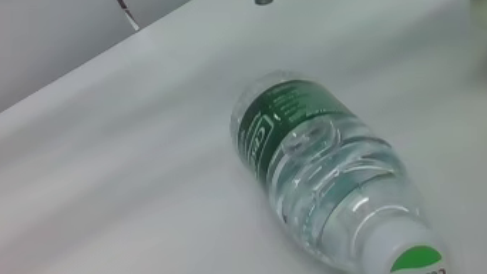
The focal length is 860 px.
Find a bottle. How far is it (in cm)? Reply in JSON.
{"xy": [331, 180], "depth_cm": 36.1}
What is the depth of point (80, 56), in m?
0.829
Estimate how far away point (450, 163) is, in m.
0.427
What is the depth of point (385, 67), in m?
0.545
